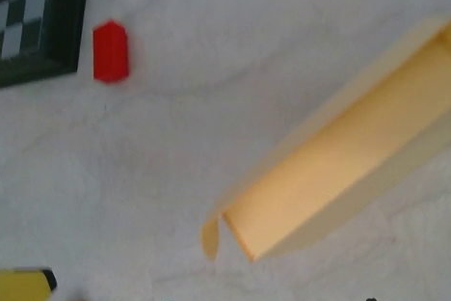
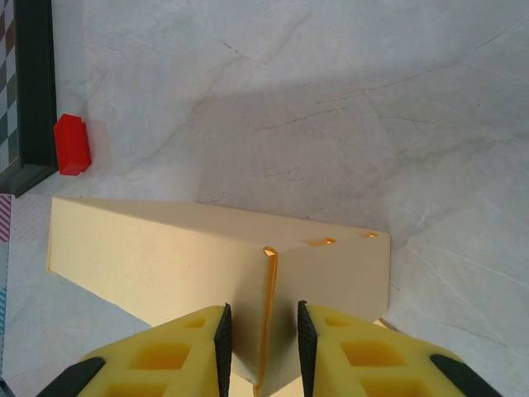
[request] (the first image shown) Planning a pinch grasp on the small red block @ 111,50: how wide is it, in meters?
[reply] 0.038 m
